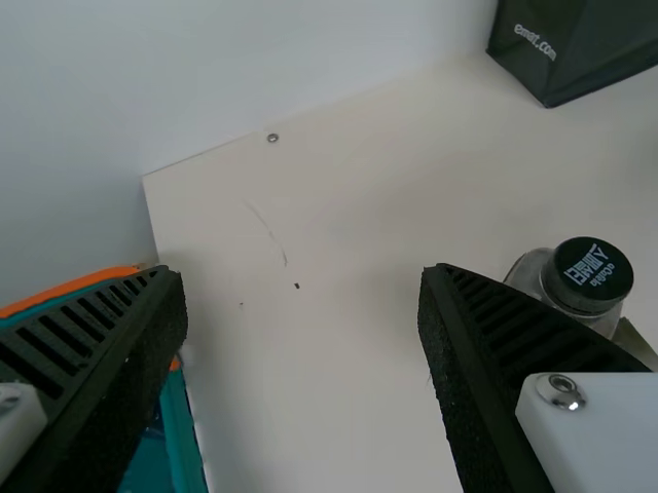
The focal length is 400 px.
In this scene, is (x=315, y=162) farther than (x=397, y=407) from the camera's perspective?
Yes

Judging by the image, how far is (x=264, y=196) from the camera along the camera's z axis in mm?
464

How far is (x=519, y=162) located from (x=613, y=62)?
0.552 ft

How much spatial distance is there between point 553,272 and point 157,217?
0.412m

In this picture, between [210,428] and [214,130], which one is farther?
[214,130]

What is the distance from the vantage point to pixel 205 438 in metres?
0.344

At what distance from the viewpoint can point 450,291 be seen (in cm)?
10.6

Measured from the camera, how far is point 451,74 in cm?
52.8

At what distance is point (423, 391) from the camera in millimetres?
343

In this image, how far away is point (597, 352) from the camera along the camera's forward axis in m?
0.080

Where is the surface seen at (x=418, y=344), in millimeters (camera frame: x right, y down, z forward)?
(81, 94, 363)

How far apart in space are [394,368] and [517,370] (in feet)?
0.957

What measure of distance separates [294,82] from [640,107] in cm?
41.0

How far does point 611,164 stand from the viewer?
0.434 meters

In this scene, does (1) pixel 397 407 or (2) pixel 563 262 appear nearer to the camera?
(2) pixel 563 262

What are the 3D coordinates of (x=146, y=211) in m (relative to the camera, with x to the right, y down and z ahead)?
(-0.251, -0.041, 0.550)

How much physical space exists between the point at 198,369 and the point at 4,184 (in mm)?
311

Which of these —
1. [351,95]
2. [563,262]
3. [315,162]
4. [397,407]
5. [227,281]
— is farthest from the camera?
[351,95]

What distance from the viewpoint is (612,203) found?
0.411 metres

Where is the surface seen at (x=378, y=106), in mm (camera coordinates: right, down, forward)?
(64, -173, 515)

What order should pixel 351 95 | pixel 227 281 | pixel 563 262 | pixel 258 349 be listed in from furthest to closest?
pixel 351 95 > pixel 227 281 > pixel 258 349 > pixel 563 262

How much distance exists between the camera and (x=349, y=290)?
15.61 inches

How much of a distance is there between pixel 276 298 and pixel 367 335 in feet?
0.321
